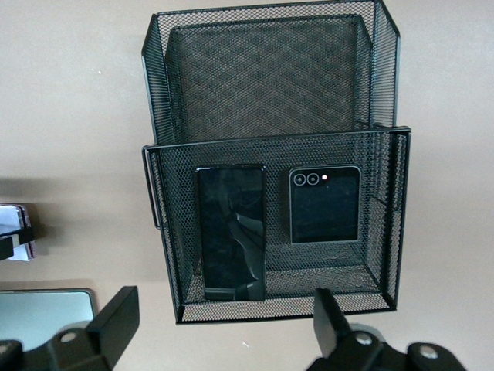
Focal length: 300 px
[request] Please estimate the fingertips' distance from the small black phone at (232, 191).
A) 22.6 cm
B) 15.2 cm
[reply] B
